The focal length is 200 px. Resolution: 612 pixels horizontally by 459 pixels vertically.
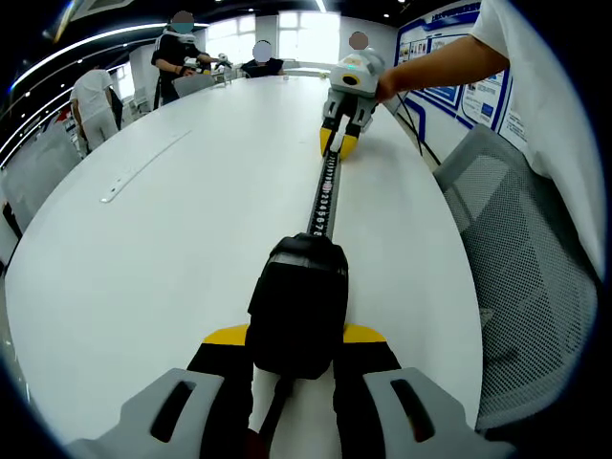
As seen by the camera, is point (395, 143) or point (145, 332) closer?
point (145, 332)

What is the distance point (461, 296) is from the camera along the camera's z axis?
17.5cm

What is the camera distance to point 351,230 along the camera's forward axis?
0.753 feet

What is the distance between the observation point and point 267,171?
29.9 centimetres

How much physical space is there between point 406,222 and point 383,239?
51 millimetres

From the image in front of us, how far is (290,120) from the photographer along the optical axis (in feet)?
1.544

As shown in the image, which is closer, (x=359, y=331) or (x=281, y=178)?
(x=359, y=331)

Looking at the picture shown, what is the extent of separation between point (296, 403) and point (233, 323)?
0.085 m

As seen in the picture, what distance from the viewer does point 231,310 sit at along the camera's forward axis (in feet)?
0.531

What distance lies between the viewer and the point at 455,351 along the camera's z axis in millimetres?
136

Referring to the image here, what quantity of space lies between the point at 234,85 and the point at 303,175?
1.258 metres

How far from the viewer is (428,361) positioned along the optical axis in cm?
13.5

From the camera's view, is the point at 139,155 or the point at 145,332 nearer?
the point at 145,332

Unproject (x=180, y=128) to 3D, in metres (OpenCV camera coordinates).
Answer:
(-0.368, -0.315, 0.468)

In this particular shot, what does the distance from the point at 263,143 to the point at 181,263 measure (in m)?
0.280

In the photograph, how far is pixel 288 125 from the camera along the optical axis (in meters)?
0.446

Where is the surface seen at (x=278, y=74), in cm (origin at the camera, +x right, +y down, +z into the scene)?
(-22.3, -150.7, 146.8)

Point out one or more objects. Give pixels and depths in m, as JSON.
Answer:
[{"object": "blade", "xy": [325, 191], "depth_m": 0.255}, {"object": "case", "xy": [298, 303], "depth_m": 0.081}]
